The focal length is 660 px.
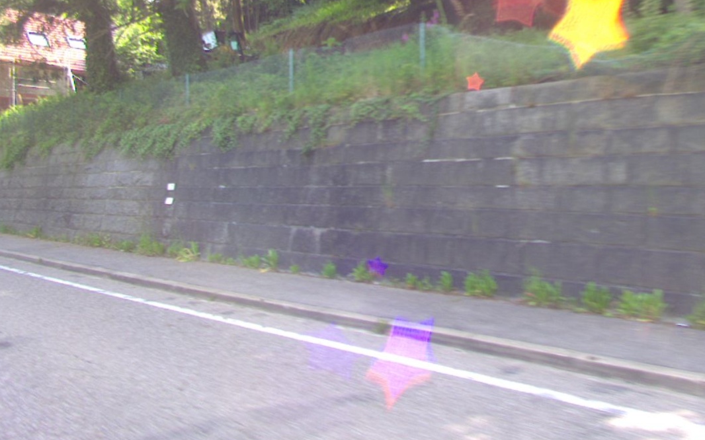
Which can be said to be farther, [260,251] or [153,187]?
[153,187]

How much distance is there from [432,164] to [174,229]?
6.24 meters

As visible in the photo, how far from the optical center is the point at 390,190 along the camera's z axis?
876cm

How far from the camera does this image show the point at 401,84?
8.94 meters

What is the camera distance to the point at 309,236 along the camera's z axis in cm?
981

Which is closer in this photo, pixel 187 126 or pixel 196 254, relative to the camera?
pixel 196 254

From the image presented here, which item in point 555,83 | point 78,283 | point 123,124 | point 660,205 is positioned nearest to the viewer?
point 660,205

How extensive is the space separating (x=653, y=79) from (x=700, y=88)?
482mm

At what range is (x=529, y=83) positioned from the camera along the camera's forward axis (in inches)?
296

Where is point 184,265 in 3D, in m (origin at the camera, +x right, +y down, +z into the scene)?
(-2.85, 0.75, 11.85)

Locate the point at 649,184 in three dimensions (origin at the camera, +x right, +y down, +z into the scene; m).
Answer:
(2.91, -0.33, 6.21)

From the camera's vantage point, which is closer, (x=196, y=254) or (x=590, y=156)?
(x=590, y=156)

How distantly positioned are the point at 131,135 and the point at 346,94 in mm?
7116

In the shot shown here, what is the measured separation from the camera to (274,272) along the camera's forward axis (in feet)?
33.3

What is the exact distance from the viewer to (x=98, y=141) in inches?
621

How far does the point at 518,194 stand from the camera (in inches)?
287

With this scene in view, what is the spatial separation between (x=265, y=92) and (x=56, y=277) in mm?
4813

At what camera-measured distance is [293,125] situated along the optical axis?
10379 mm

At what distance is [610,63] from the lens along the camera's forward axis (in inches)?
270

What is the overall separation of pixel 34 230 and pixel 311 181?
11.1m

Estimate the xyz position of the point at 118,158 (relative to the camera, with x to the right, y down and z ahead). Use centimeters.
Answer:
(-507, -132, 1494)

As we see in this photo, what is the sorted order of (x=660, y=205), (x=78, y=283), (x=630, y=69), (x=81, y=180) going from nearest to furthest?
1. (x=660, y=205)
2. (x=630, y=69)
3. (x=78, y=283)
4. (x=81, y=180)

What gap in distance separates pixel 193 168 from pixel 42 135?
7890mm
